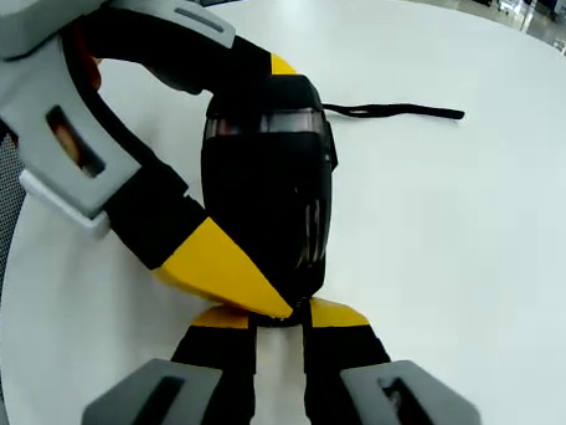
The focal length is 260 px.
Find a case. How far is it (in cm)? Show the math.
Position in the image: (267, 180)
Endpoints: (202, 179), (331, 193)
Apparent span = √((331 - 202)² + (193 - 179)²) = 130 px
Actual span ≈ 4.3 cm
Distance from the camera = focal length × actual span / apparent span = 260 × 4.3 / 130 = 8.6 cm
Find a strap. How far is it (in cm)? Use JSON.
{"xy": [391, 111], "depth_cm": 19.5}
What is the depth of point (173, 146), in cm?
19.1
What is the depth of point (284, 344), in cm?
11.1
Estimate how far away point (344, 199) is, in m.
0.157
